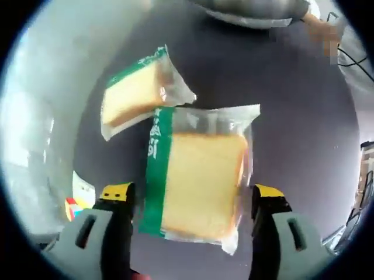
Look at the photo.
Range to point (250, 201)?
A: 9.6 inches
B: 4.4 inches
B: 4.4 inches

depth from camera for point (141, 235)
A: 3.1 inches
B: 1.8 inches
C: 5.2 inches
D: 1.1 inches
C: 5.2 inches

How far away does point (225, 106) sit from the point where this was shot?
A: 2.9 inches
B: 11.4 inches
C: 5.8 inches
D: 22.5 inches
C: 5.8 inches

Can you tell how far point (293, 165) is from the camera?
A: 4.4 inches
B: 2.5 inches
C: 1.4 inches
A: 4.4 inches

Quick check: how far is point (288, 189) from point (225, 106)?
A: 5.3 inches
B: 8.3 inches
A: 5.3 inches

